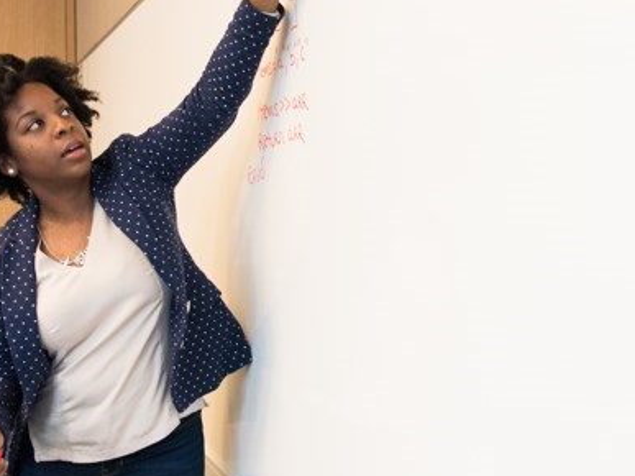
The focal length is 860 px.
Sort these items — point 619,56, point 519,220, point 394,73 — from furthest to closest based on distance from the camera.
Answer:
point 394,73
point 519,220
point 619,56

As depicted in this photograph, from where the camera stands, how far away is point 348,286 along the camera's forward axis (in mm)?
1135

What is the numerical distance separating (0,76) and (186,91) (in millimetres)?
416

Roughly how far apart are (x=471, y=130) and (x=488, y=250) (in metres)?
0.12

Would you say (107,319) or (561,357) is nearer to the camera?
(561,357)

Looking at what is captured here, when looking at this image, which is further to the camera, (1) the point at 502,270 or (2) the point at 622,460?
(1) the point at 502,270

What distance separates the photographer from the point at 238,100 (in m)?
1.37

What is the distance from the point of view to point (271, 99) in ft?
4.53

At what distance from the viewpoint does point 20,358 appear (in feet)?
4.78

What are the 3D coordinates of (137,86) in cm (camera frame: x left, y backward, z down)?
(49, -236, -42)

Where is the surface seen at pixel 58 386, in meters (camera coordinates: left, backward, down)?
(0.45, -1.52, 0.25)

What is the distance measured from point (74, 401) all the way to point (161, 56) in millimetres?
906

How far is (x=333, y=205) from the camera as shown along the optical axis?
1168 millimetres

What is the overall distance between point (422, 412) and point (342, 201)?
0.31 meters

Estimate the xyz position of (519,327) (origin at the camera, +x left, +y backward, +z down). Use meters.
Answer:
(-0.19, -0.79, 0.08)

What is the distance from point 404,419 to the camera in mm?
1007

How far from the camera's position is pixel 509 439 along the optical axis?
814mm

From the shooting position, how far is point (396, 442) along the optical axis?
1.03 m

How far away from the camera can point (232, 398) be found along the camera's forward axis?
5.51 ft

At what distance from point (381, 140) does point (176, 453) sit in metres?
0.81

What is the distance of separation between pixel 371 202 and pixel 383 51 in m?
0.18

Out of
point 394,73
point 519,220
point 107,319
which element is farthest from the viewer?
point 107,319

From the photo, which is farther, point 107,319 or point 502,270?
point 107,319
